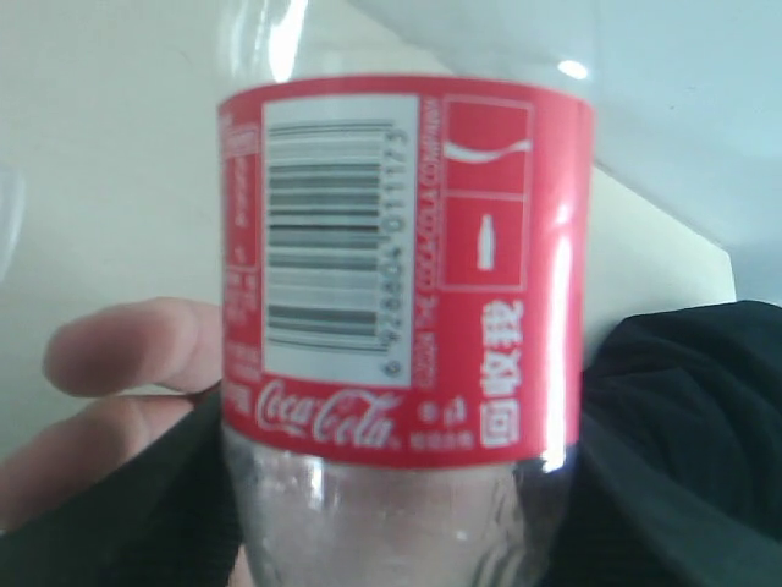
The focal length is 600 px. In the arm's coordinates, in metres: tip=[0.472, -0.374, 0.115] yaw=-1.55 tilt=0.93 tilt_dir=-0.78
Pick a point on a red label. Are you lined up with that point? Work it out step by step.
Red label: at (403, 269)
Where the gripper would land if it went straight down: (131, 419)
Error right in the picture: about -0.038 m, after correcting for the viewing angle (in raw pixels, the point is right of the landing spot)
Error up in the picture: about 0.019 m
Picture right, in the arm's axes = (cos(yaw), sin(yaw)) = (cos(-1.55), sin(-1.55)) = (0.021, -1.000)
Picture up, in the arm's axes = (-sin(yaw), cos(yaw)) = (1.000, 0.021)
Move = error right * picture right + error up * picture up = -0.038 * (0.021, -1.000) + 0.019 * (1.000, 0.021) = (0.018, 0.038) m
Goal = tip + move = (0.472, -0.374) + (0.018, 0.038) = (0.490, -0.336) m
Distance to move = sqrt(0.018^2 + 0.038^2) = 0.042 m
Lined up (within 0.02 m)? 0.042 >= 0.02, so no
